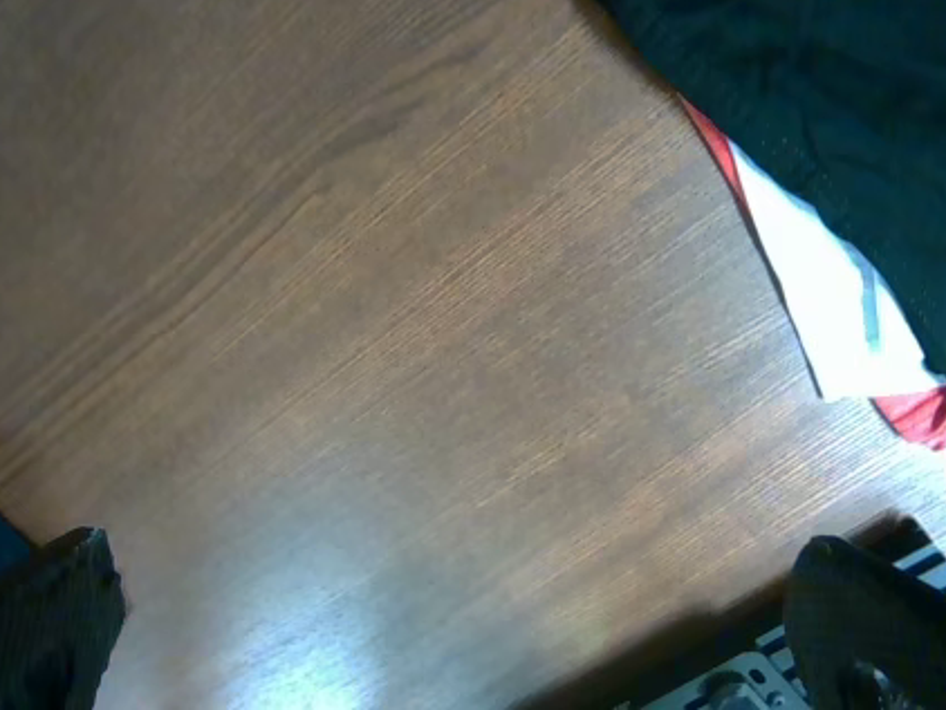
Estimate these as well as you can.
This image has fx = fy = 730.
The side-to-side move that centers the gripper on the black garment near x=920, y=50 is 18.6 centimeters right.
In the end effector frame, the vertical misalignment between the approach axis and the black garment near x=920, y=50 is 4.4 centimeters up.
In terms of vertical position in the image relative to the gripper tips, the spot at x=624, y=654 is further down.
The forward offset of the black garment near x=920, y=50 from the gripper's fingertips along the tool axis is 23.5 centimeters.
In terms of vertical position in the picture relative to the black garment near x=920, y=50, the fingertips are further down.
